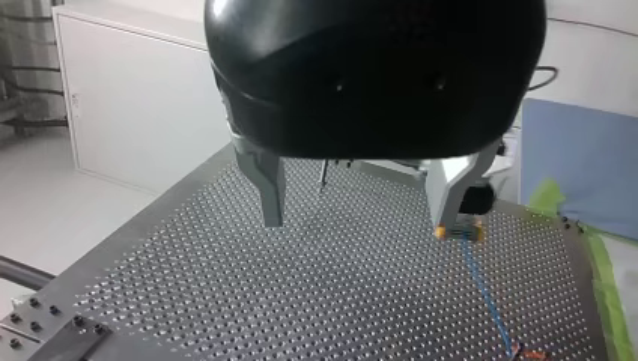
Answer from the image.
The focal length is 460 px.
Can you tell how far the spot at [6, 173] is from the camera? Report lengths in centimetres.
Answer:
About 214.2 cm
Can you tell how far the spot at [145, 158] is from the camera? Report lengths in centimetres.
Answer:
About 202.0 cm
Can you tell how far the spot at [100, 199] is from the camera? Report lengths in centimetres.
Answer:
About 208.7 cm
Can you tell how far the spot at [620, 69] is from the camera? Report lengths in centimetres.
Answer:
About 141.9 cm
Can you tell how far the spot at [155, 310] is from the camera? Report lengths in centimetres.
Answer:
About 62.3 cm
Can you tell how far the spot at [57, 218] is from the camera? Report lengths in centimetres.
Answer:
About 193.7 cm
